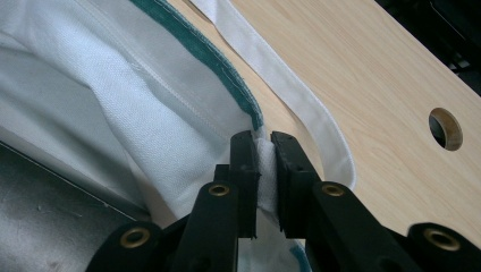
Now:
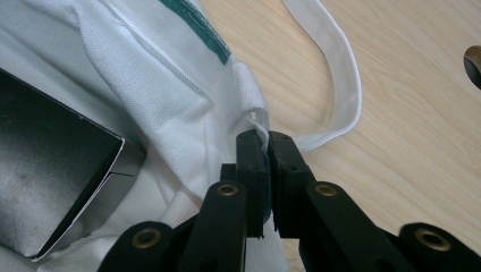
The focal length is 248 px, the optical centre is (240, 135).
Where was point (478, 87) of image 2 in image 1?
[440, 145]
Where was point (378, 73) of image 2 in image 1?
[358, 132]
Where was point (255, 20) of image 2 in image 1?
[252, 84]
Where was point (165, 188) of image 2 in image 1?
hidden
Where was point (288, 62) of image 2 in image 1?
[281, 124]
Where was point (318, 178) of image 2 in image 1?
hidden
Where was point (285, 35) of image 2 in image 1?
[278, 98]
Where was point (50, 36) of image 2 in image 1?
[64, 100]
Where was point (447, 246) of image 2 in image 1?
on the gripper
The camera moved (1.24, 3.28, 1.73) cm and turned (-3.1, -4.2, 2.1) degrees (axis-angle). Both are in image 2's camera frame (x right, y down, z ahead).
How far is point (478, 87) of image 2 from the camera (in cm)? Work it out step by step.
Same point in image 1: (440, 145)
Lens distortion: small
Without the rotation = (440, 145) rotated by (3.1, 4.2, -2.1) degrees = (472, 124)
Parallax in y = 124 - 87 = 37 px
Pixels from centre = 124 - 135 = -11 px
Depth = (focal length · move down - pixels from centre · move ahead) / parallax = (248 · 3.28 - (-11) · 1.73) / 37 = (813.44 - (-19.03)) / 37 = 832.47 / 37 = 22.5 cm
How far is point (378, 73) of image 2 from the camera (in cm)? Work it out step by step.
Same point in image 1: (358, 132)
Lens distortion: small
Without the rotation = (358, 132) rotated by (3.1, 4.2, -2.1) degrees = (381, 113)
Parallax in y = 113 - 73 = 40 px
Pixels from centre = 113 - 135 = -22 px
Depth = (focal length · move down - pixels from centre · move ahead) / parallax = (248 · 3.28 - (-22) · 1.73) / 40 = (813.44 - (-38.06)) / 40 = 851.5 / 40 = 21.3 cm
